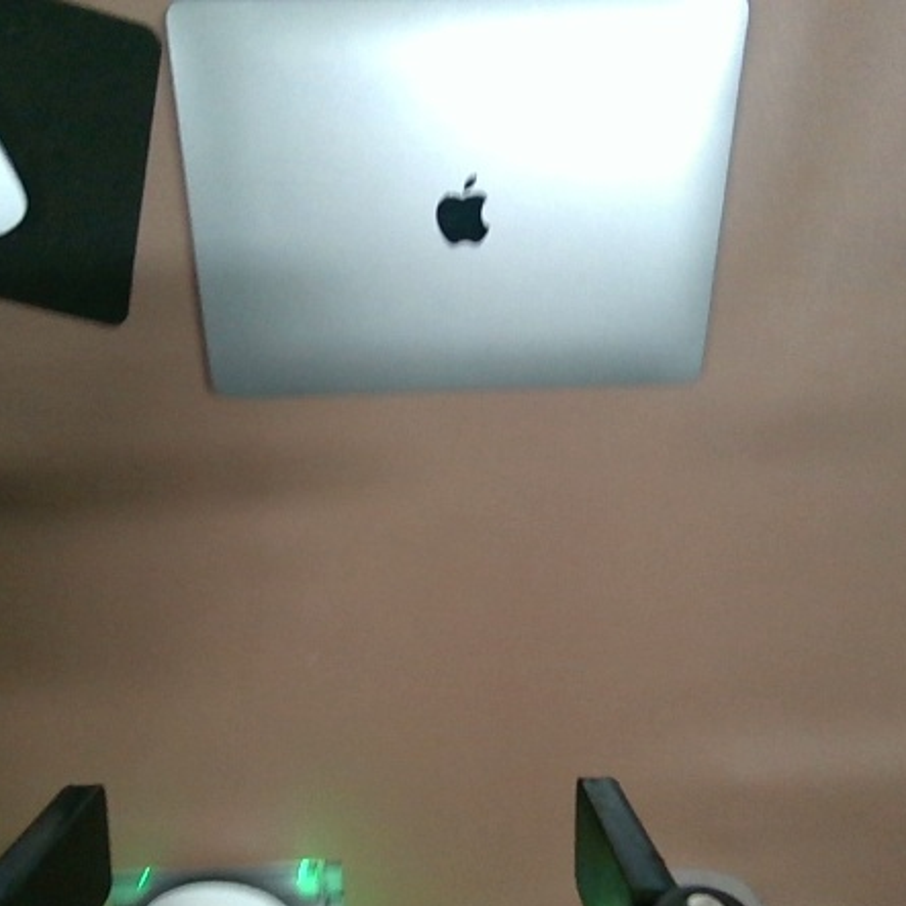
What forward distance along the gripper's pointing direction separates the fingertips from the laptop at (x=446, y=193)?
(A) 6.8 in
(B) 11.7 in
B
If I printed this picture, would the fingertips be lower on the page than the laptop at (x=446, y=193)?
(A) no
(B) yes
B
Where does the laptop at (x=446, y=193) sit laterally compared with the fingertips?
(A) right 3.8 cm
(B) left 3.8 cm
A
